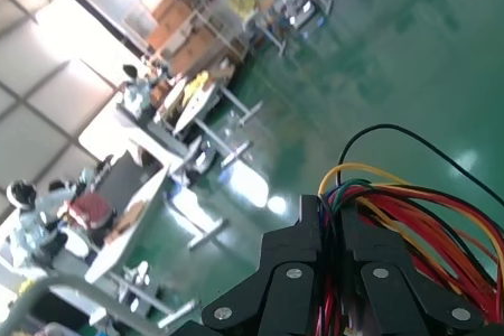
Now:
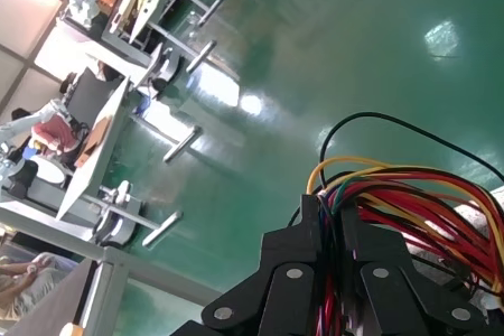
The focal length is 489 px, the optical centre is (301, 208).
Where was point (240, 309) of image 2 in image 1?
on the gripper
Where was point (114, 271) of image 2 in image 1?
out of view
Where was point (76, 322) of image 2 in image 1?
out of view
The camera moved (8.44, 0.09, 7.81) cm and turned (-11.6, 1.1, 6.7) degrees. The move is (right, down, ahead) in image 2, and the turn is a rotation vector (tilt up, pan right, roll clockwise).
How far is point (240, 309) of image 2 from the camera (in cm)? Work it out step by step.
Same point in image 1: it moves with the camera, so can't triangulate
Depth: about 11.0 cm
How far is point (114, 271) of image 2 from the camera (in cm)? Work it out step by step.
Same point in image 1: out of view, so can't triangulate
Depth: about 86.9 cm
